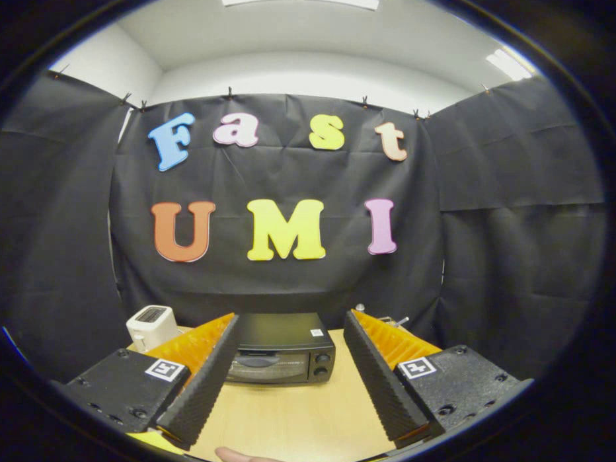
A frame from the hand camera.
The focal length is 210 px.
- Find the distance between the black toaster oven at (281,351) and the camera.
- 431 mm
- Find the distance between the surface at (394,90) and the camera.
- 1085 mm
- Find the distance between the white pop-up toaster at (153,326) and the camera.
- 473 mm
- Find the distance between the surface at (294,138) and the camera.
- 956 mm
- Find the distance between the surface at (310,114) and the camera.
- 978 mm
